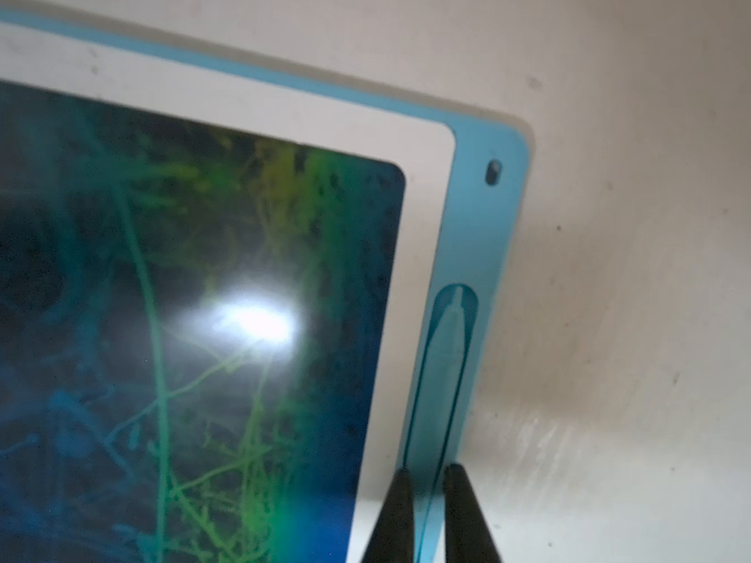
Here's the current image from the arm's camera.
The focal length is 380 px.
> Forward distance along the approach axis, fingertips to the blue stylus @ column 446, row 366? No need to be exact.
Around 15 millimeters.
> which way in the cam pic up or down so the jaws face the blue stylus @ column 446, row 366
Up.
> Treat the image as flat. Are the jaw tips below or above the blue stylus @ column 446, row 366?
Below.
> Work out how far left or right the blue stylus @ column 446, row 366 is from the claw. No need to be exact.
Right: 6 millimeters.
